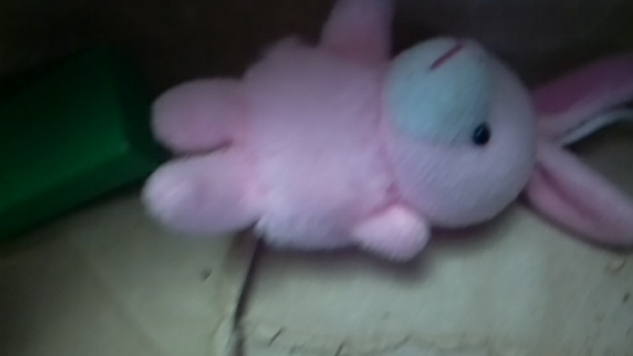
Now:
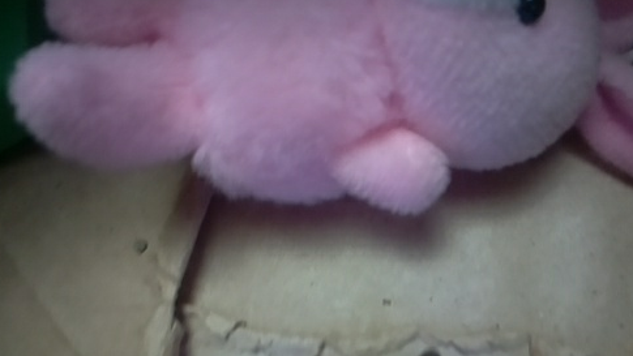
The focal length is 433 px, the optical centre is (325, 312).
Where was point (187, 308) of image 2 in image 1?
[242, 320]
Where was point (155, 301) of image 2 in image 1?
[220, 316]
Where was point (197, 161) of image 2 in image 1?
[259, 226]
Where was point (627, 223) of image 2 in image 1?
[560, 259]
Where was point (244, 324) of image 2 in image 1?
[283, 331]
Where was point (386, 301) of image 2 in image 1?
[386, 315]
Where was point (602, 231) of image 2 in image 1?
[541, 265]
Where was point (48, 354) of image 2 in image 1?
[137, 353]
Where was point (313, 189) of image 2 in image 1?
[337, 243]
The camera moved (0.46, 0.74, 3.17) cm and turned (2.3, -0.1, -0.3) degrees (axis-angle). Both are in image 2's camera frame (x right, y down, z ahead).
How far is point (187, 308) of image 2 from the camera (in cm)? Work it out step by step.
Match in image 1: (242, 320)
Lens distortion: small
With the camera's turn undone = (242, 320) rotated by (-2.3, 0.1, 0.3) degrees = (243, 337)
Parallax in x = 243 - 187 = 56 px
Pixels from centre = 243 - 325 = -82 px
Depth = (focal length × move right - pixels from centre × move ahead) / parallax = (433 × 0.46 - (-82) × 3.17) / 56 = (199.18 - (-259.94)) / 56 = 459.12 / 56 = 8.2 cm
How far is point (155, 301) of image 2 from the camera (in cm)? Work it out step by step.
Match in image 1: (220, 316)
Lens distortion: small
With the camera's turn undone = (220, 316) rotated by (-2.3, 0.1, 0.3) degrees = (221, 333)
Parallax in x = 221 - 155 = 66 px
Pixels from centre = 221 - 325 = -104 px
Depth = (focal length × move right - pixels from centre × move ahead) / parallax = (433 × 0.46 - (-104) × 3.17) / 66 = (199.18 - (-329.68)) / 66 = 528.86 / 66 = 8.0 cm
